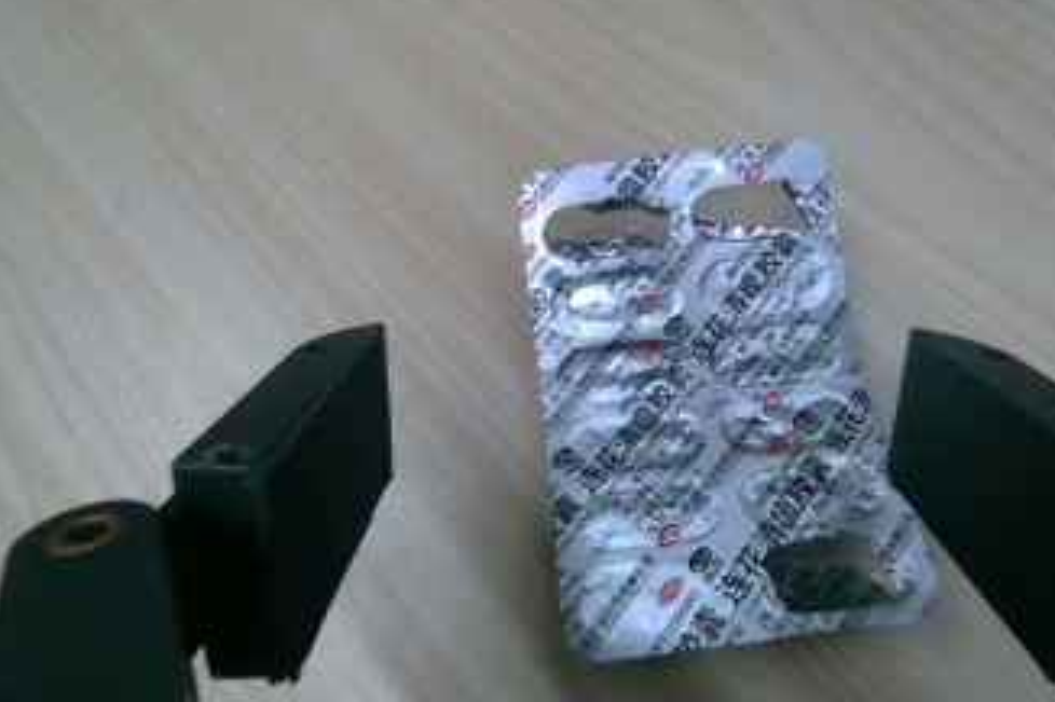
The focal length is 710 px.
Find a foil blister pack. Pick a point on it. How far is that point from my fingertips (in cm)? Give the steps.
Where the fingertips would meet: at (627, 354), depth ≈ 11.2 cm
Foil blister pack: at (713, 396), depth ≈ 12.3 cm
Ahead = object depth - fingertip depth = 12.3 - 11.2 = 1.1 cm
Right of the fingertips ≈ 1.6 cm
Down from the fingertips ≈ 0.8 cm
Distance = √(ahead² + right² + down²) = √(1.1² + 1.6² + 0.8²) = 2.1 cm
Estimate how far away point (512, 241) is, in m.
0.147
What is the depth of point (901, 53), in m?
0.160
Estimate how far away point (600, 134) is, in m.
0.156
